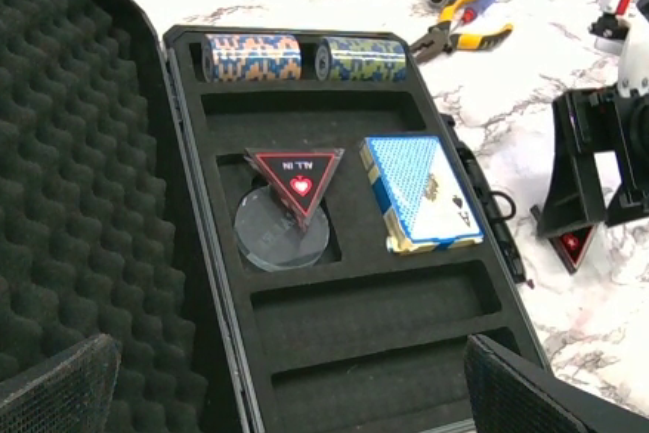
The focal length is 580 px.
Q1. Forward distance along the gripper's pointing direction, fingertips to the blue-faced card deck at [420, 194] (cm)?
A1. About 22.5 cm.

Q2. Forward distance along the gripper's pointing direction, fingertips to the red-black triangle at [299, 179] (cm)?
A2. About 22.1 cm.

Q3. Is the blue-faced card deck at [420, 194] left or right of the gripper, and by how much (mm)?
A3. Right by 81 mm.

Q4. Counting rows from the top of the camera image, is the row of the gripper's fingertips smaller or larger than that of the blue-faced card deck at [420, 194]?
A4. Larger.

